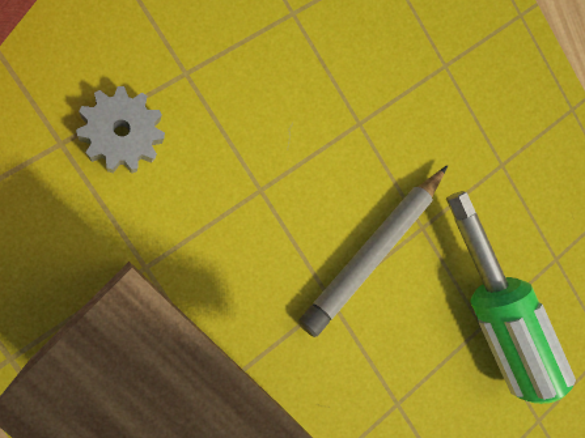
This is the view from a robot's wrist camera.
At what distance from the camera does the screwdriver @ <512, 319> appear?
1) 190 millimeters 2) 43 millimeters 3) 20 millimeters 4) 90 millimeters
1)
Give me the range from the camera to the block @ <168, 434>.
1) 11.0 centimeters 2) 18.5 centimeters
1)
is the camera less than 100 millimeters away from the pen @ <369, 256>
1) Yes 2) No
2)
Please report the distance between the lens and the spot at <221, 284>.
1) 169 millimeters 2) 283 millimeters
1)
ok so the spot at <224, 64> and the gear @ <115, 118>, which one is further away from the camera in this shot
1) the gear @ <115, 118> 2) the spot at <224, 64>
2)
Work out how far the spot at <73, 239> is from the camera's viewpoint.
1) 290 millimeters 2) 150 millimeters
2)
